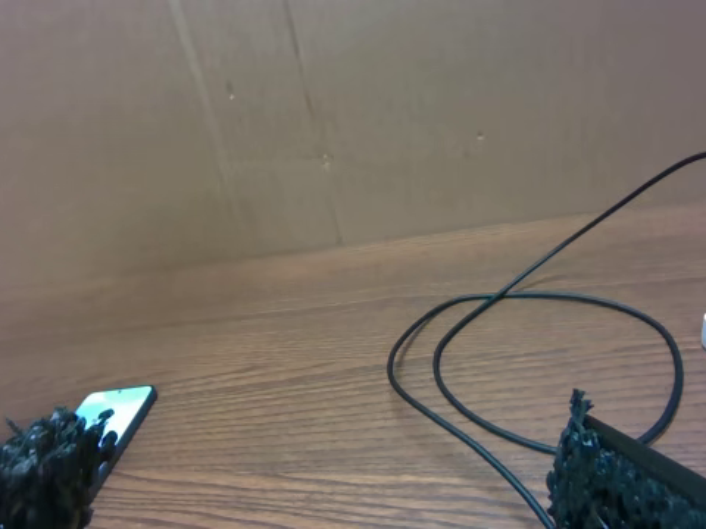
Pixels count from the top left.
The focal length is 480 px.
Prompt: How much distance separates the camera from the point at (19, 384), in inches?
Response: 20.1 inches

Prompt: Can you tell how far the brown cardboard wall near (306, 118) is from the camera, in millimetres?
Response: 595 millimetres

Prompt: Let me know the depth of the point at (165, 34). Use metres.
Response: 0.581 metres

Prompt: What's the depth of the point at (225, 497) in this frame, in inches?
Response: 12.5 inches

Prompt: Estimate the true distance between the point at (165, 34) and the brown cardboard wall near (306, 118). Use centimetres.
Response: 20.5 centimetres

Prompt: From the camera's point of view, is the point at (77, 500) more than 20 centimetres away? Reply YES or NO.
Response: NO

